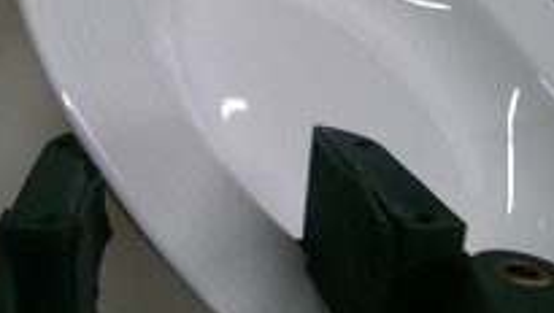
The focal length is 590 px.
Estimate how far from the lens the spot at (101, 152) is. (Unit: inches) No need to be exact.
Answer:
Estimated at 3 in.
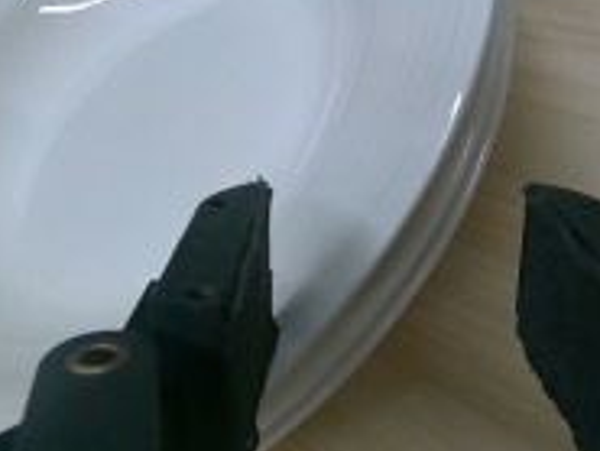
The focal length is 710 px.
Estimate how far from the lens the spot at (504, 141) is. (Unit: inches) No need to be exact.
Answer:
Estimated at 7 in.
